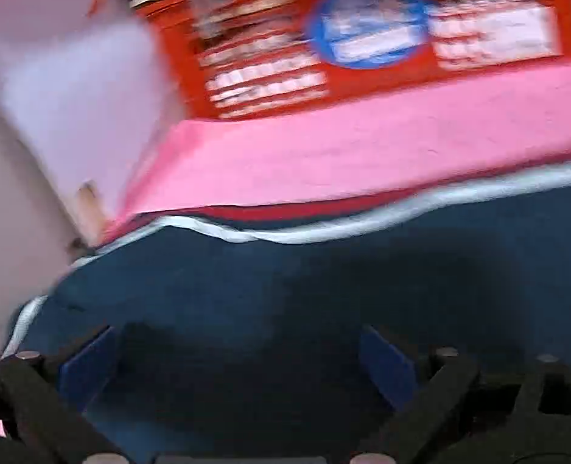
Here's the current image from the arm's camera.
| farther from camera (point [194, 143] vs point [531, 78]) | point [194, 143] |
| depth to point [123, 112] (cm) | 33.3 |
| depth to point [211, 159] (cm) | 32.8 |
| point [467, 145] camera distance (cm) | 24.0 |
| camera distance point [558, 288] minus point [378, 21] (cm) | -19.0 |
